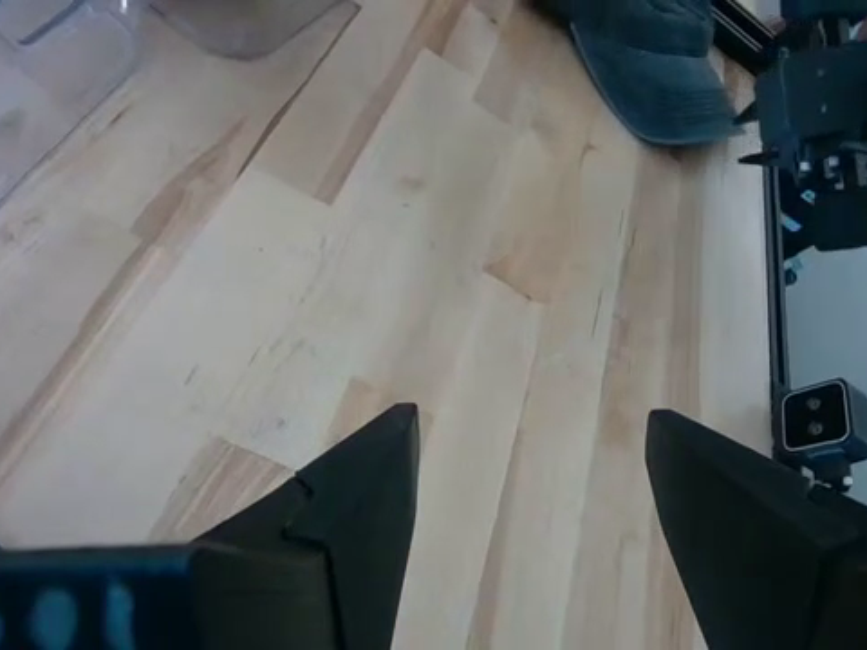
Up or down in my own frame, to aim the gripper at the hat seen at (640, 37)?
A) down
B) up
B
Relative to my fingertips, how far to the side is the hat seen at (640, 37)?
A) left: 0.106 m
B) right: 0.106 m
B
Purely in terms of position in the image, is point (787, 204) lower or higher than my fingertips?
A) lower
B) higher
B
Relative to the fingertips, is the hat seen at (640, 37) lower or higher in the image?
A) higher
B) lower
A
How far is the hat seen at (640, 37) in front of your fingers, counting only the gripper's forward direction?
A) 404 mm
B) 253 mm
A
